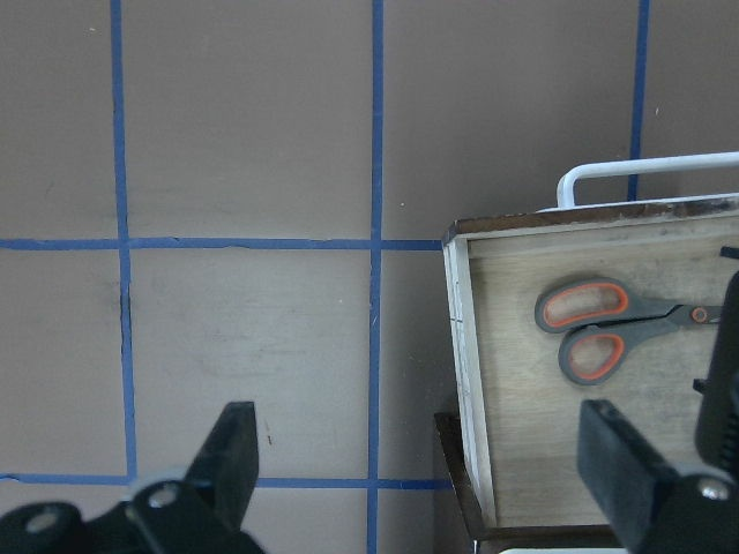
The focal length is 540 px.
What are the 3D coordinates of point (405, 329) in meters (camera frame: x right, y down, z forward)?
(0.032, 0.049, 0.516)

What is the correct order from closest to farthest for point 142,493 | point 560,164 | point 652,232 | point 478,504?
point 142,493 → point 478,504 → point 652,232 → point 560,164

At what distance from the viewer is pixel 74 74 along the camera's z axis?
0.498m

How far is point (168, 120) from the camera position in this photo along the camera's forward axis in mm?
501

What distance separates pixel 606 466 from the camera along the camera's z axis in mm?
124

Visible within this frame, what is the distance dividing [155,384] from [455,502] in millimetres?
312

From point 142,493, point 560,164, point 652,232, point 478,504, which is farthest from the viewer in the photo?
point 560,164

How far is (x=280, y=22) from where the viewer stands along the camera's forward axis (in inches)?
19.44

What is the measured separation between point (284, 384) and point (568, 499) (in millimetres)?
269

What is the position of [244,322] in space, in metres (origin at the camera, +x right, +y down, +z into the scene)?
(-0.124, 0.042, 0.516)

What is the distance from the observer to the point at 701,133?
50.1 cm

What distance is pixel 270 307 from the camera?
1.688ft

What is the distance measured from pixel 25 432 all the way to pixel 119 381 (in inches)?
4.25

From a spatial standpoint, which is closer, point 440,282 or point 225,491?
point 225,491

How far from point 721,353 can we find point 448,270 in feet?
0.593

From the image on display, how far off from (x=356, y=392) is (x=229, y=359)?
127 millimetres

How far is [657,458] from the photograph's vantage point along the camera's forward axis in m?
0.108

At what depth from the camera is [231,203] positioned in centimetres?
50.7

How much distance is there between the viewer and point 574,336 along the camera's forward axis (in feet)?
1.298

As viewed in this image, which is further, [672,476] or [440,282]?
[440,282]

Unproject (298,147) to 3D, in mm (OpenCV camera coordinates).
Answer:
(-69, -124, 503)

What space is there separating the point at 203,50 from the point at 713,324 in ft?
1.609

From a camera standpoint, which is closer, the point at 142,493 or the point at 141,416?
the point at 142,493
